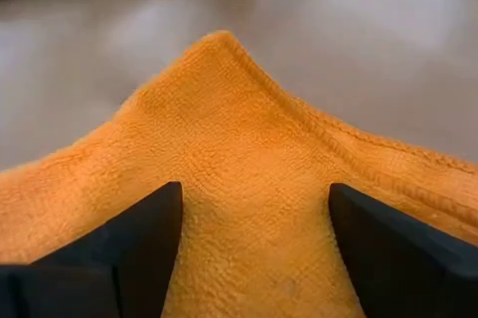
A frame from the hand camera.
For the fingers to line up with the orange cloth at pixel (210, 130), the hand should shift 0.020 m to the left.
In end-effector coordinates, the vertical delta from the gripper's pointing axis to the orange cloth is 0.013 m up.
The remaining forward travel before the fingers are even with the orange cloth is 0.031 m.
